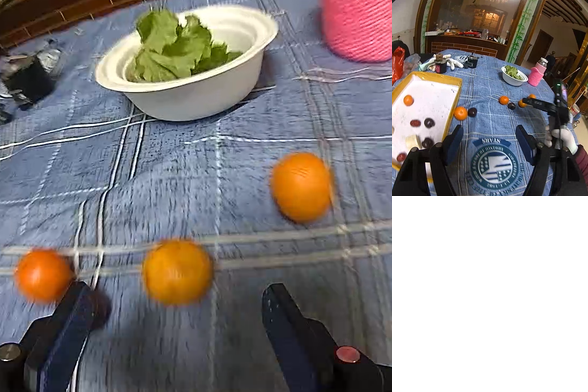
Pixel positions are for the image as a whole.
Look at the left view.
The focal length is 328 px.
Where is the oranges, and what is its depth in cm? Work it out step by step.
Position in the image: (177, 270)
Edges: (141, 271), (215, 271)
Span in the image = 215 - 141 = 74 px
Physical span ~ 3.5 cm
Depth = focal length * physical span / span in the image = 328 * 3.5 / 74 = 15.5 cm
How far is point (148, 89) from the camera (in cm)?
20.3
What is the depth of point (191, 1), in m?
0.420
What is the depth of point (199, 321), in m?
0.152
